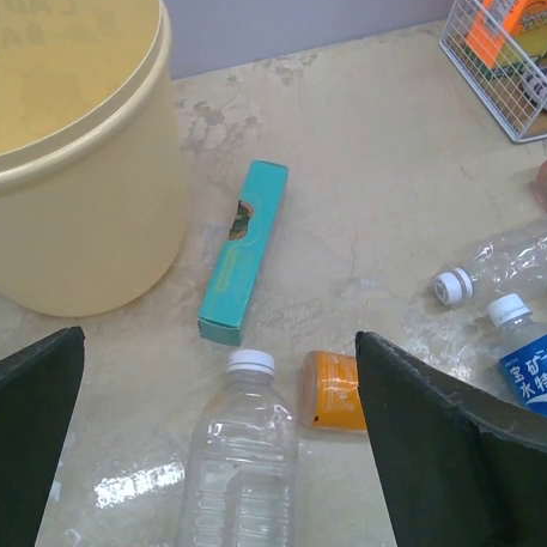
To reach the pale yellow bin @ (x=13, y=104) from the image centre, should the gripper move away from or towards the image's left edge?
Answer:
towards
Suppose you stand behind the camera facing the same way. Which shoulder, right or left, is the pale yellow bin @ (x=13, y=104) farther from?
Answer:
right
